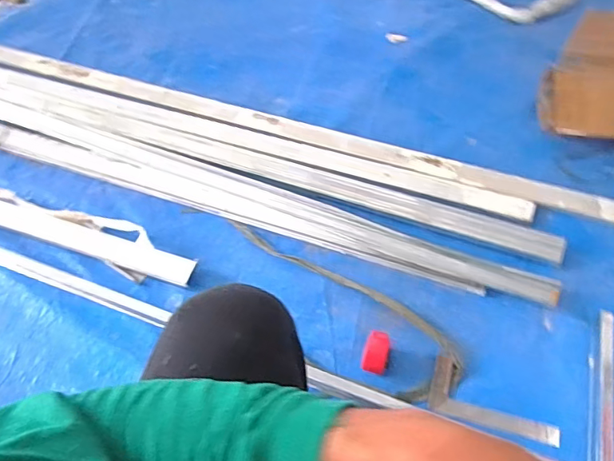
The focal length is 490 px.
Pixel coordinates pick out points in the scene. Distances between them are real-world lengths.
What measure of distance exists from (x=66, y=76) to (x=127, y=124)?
0.887 feet

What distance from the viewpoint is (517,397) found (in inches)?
30.88

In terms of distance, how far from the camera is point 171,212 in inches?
40.58

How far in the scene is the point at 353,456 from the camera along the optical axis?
23.3cm

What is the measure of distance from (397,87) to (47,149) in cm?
83.7

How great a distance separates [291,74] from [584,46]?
674 millimetres

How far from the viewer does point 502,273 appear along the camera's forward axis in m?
0.876

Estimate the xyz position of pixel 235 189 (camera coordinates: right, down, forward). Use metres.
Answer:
(-0.153, -0.085, 1.057)

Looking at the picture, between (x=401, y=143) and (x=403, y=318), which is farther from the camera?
(x=401, y=143)

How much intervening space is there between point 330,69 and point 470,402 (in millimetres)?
865

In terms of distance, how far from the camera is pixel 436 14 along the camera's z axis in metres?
1.357

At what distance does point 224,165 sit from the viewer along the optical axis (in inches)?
42.86

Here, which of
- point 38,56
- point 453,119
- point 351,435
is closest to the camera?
point 351,435

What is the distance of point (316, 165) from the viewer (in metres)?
1.073

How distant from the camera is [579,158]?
1.031m

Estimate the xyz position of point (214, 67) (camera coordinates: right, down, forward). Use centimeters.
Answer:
(-24.0, -42.1, 130.5)

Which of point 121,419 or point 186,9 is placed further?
point 186,9

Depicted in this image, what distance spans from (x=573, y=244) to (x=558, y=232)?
35mm

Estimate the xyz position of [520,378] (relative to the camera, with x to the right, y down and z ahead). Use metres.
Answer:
(0.354, 0.245, 0.801)

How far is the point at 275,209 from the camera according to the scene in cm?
102.8

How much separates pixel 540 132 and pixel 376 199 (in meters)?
0.396

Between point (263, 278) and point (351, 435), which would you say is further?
point (263, 278)

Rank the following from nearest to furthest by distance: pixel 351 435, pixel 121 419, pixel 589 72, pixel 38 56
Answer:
pixel 351 435, pixel 121 419, pixel 589 72, pixel 38 56
